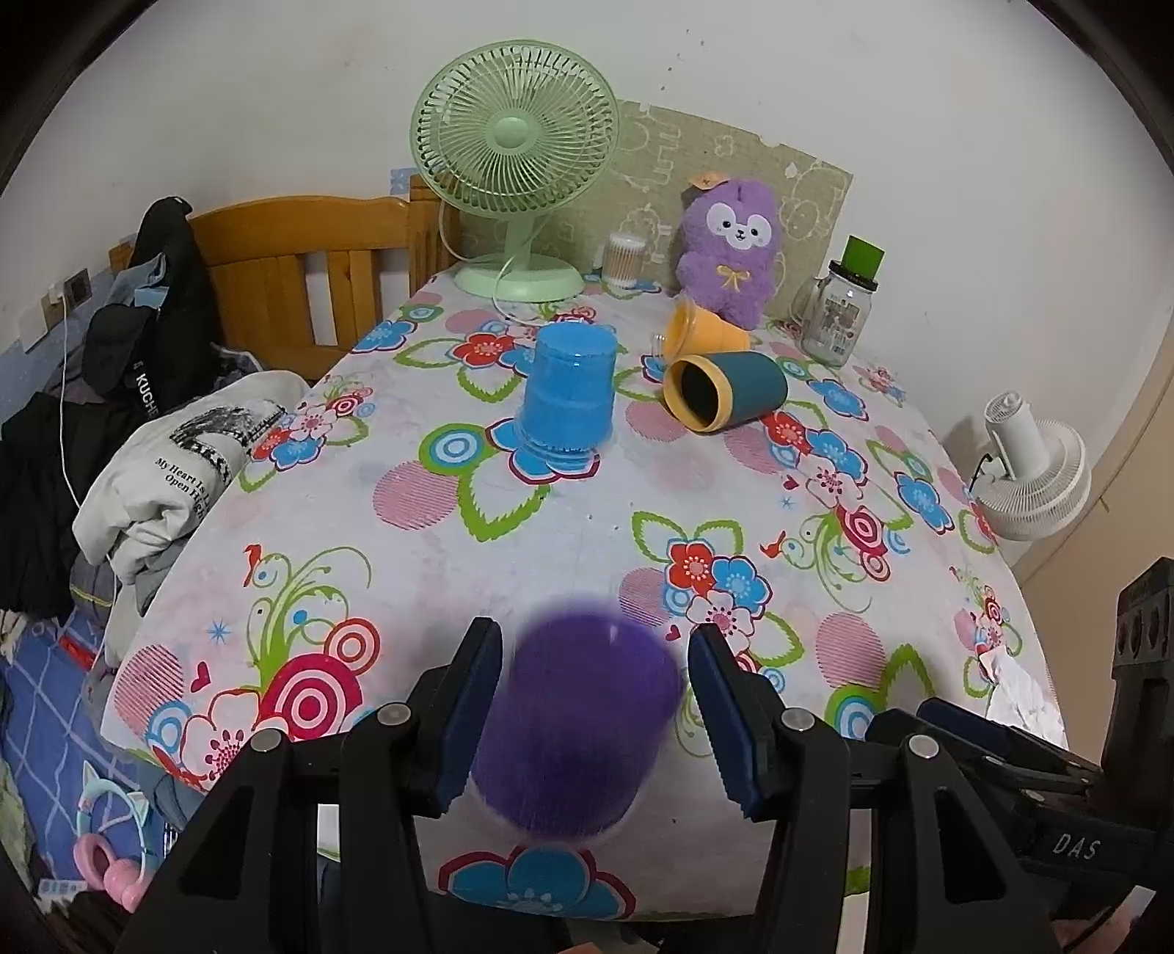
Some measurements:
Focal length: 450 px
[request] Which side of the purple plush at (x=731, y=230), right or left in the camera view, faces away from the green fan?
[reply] Right
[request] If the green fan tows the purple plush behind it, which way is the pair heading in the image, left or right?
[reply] Left
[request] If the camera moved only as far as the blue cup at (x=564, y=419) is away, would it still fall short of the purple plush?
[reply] Yes
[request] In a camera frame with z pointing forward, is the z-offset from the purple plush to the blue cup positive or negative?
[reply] Negative
